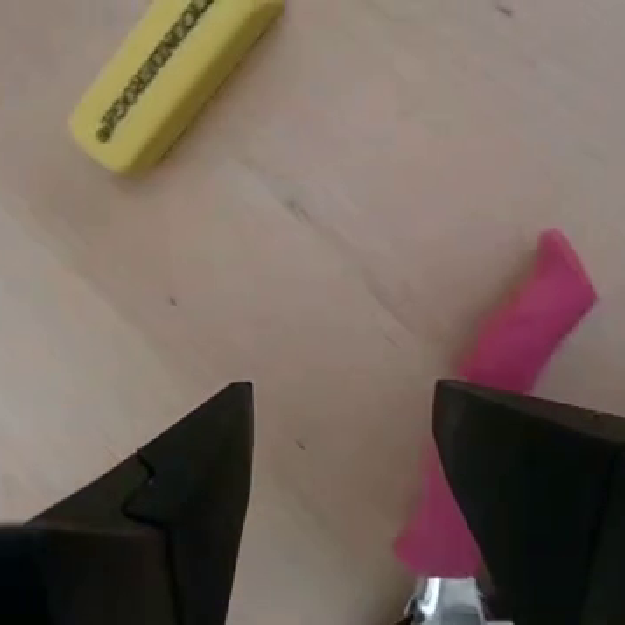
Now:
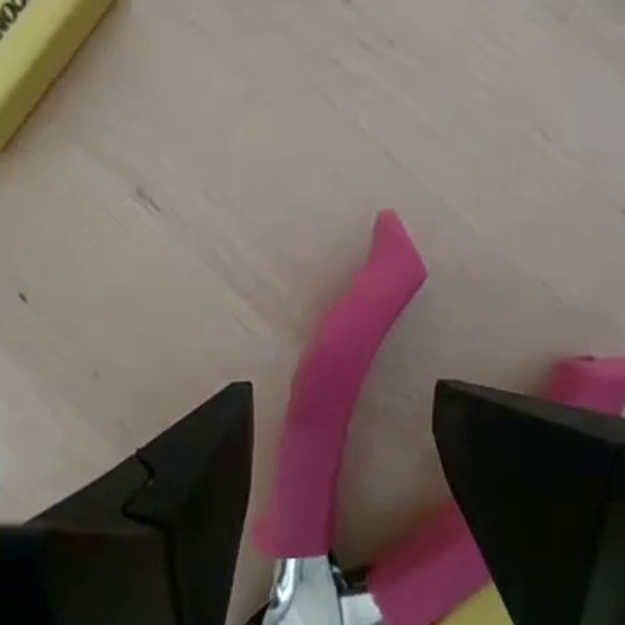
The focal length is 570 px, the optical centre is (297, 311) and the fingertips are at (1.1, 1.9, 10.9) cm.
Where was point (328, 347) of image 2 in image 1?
[481, 364]
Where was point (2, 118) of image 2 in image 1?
[165, 131]
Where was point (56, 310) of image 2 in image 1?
[202, 314]
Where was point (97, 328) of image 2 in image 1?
[241, 333]
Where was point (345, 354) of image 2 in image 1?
[502, 372]
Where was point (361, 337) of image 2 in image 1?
[520, 356]
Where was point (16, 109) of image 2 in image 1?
[178, 122]
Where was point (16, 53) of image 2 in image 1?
[182, 70]
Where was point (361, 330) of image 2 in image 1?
[520, 349]
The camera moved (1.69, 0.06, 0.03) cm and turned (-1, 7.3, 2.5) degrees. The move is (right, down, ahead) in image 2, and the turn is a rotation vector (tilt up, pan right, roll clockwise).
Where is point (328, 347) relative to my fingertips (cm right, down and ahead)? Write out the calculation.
In image 1: (481, 364)
Lens distortion: small
Without the rotation = (481, 364) rotated by (1, -7.3, -2.5) degrees = (405, 346)
Shift in x = 405 - 328 = 77 px
Pixels from centre = 405 - 297 = 108 px
Depth = (focal length * move right - pixels from centre * move ahead) / shift = (570 * 1.69 - 108 * 0.03) / 77 = (963.3 - 3.24) / 77 = 960.06 / 77 = 12.5 cm
Right of the camera = (x - centre x) * depth / focal length = (328 - 297) * 12.5 / 570 = 0.7 cm
Down from the camera = (y - centre y) * depth / focal length = (347 - 311) * 12.5 / 570 = 0.8 cm
From the fingertips = (right, down, depth) - fingertips = (0.7, 0.8, 12.5) - (1.1, 1.9, 10.9) = (-0.4, -1.1, 1.6) cm
Between the fingers? no
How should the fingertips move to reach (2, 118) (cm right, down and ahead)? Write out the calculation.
In image 1: (165, 131)
Lens distortion: small
Without the rotation = (165, 131) rotated by (1, -7.3, -2.5) degrees = (76, 120)
Shift in x = 76 - 2 = 74 px
Pixels from centre = 76 - 297 = -221 px
Depth = (focal length * move right - pixels from centre * move ahead) / shift = (570 * 1.69 - (-221) * 0.03) / 74 = (963.3 - (-6.63)) / 74 = 969.93 / 74 = 13.1 cm
Right of the camera = (x - centre x) * depth / focal length = (2 - 297) * 13.1 / 570 = -6.8 cm
Down from the camera = (y - centre y) * depth / focal length = (118 - 311) * 13.1 / 570 = -4.4 cm
From the fingertips = (right, down, depth) - fingertips = (-6.8, -4.4, 13.1) - (1.1, 1.9, 10.9) = (-7.9, -6.3, 2.2) cm
Between the fingers? no
